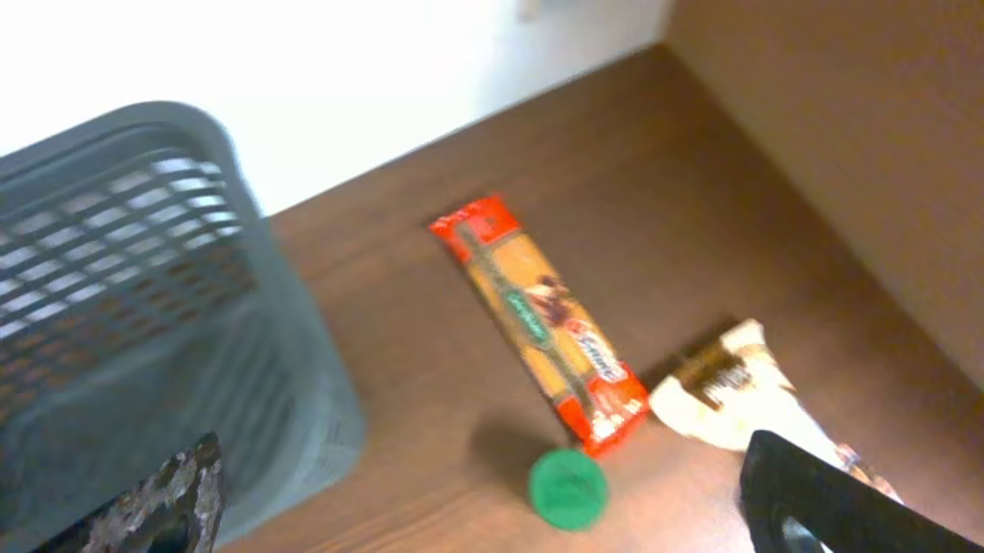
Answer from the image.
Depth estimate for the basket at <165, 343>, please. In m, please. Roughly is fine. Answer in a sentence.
The basket at <165, 343> sits 0.54 metres from the camera.
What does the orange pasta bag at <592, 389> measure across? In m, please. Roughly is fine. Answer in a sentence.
Edge to edge, the orange pasta bag at <592, 389> spans 0.08 metres.
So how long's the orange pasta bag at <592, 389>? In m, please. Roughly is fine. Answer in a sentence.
The overall length of the orange pasta bag at <592, 389> works out to 0.30 metres.
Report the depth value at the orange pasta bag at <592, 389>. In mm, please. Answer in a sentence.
In this image, the depth of the orange pasta bag at <592, 389> is roughly 502 millimetres.
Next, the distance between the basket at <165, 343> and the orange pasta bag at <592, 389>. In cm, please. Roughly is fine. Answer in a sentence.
Going straight from the basket at <165, 343> to the orange pasta bag at <592, 389> covers 46 centimetres.
